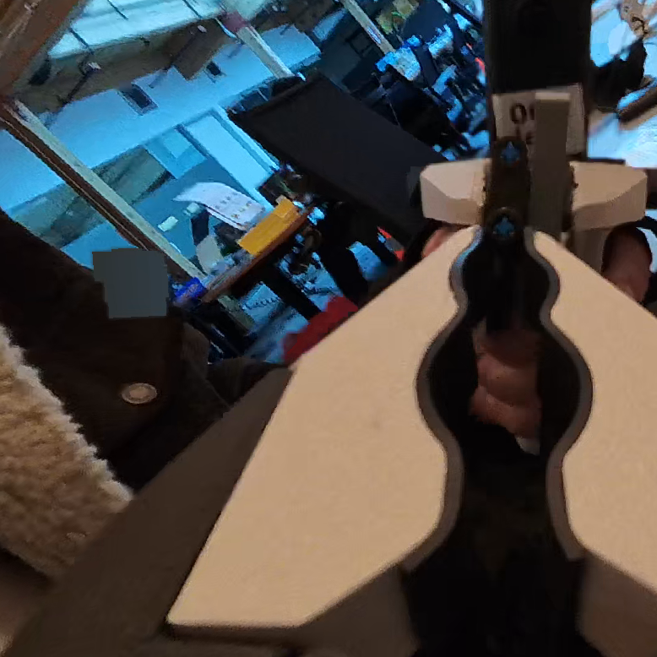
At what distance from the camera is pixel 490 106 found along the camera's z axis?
0.289 metres

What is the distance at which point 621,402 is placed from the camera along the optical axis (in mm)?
82

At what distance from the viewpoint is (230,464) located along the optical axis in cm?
8.7

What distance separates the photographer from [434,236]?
22.7 centimetres

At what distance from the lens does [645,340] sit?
0.091 meters

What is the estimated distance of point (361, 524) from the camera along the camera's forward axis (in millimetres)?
75
